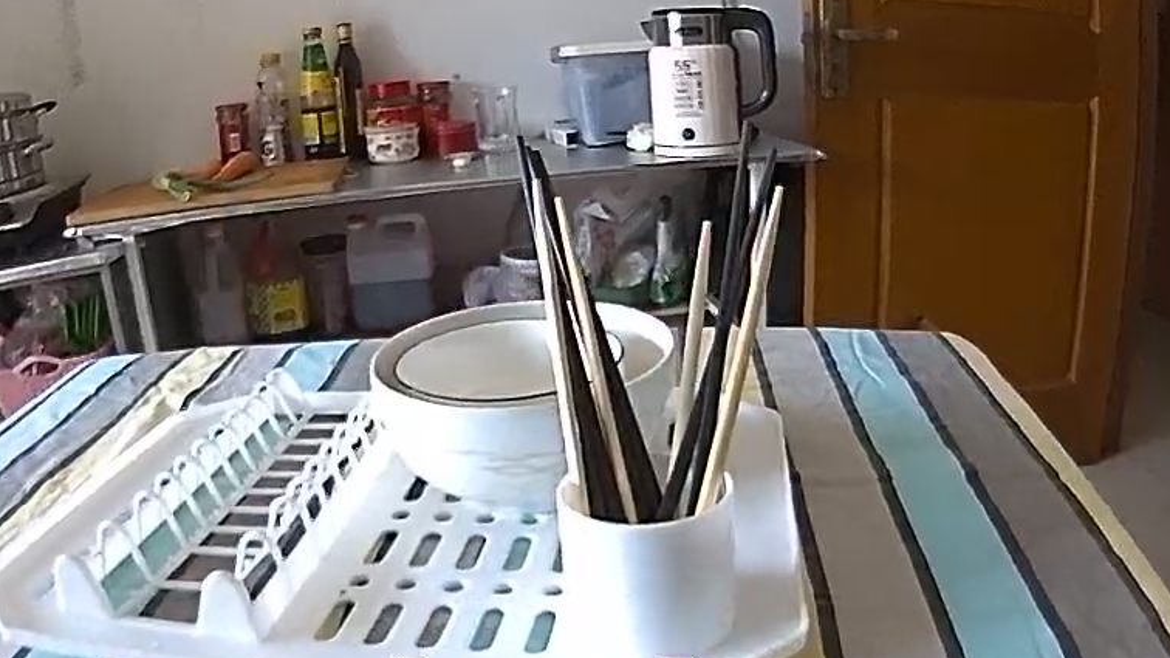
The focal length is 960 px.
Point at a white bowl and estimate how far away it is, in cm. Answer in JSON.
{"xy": [503, 445], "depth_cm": 42.8}
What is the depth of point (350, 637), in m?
0.39
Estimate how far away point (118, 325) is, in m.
1.40
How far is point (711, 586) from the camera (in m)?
0.35
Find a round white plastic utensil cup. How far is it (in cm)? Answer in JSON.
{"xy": [658, 592], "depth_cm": 34.4}
